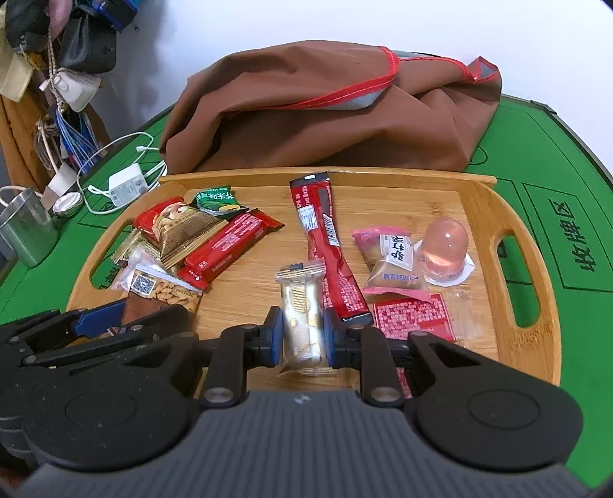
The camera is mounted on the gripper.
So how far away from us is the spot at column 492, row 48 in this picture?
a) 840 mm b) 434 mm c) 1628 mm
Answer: b
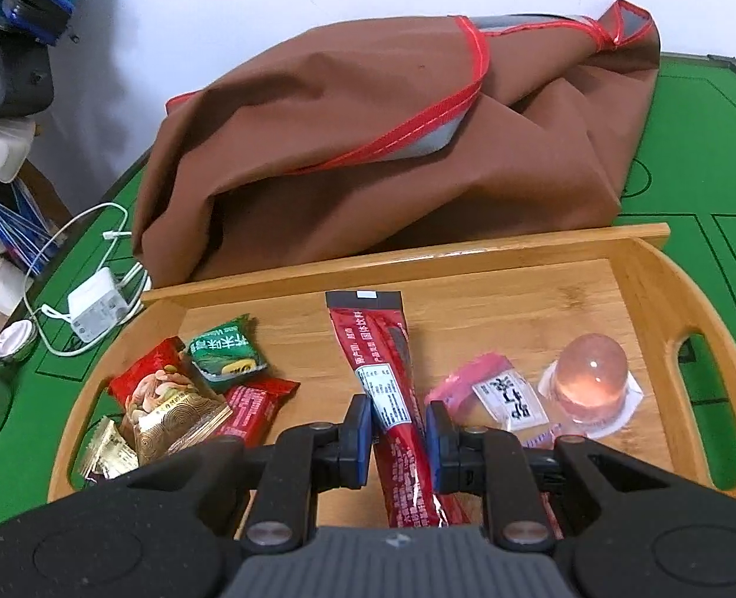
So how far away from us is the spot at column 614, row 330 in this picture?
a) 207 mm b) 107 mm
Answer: a
